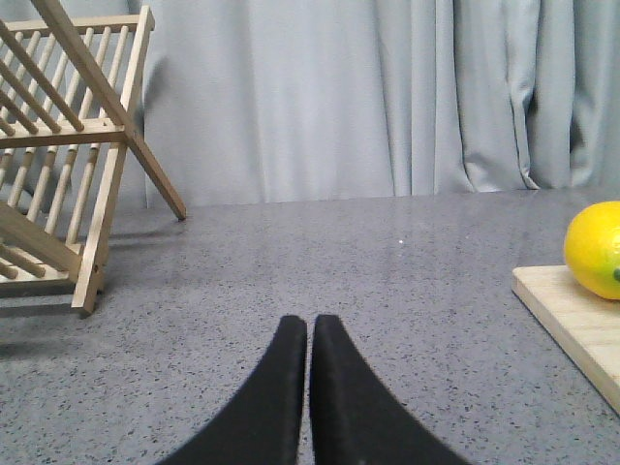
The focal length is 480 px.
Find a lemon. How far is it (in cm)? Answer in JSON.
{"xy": [598, 248], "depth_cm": 31.2}
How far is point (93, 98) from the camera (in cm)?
54.3
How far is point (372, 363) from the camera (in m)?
0.308
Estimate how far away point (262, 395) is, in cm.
7.7
